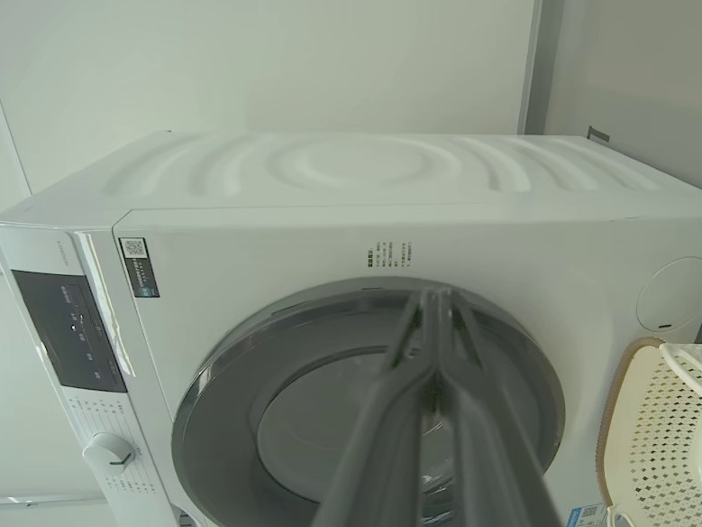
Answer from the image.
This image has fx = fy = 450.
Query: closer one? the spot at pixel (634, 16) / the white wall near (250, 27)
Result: the spot at pixel (634, 16)
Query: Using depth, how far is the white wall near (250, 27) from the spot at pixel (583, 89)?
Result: roughly 68.0 cm
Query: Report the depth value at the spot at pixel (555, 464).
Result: roughly 61.7 cm
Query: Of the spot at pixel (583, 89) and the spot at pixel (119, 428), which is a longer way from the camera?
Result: the spot at pixel (583, 89)
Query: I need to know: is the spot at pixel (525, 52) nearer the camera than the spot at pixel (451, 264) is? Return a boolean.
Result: false
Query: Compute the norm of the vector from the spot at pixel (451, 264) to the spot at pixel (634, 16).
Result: roughly 61.0 cm
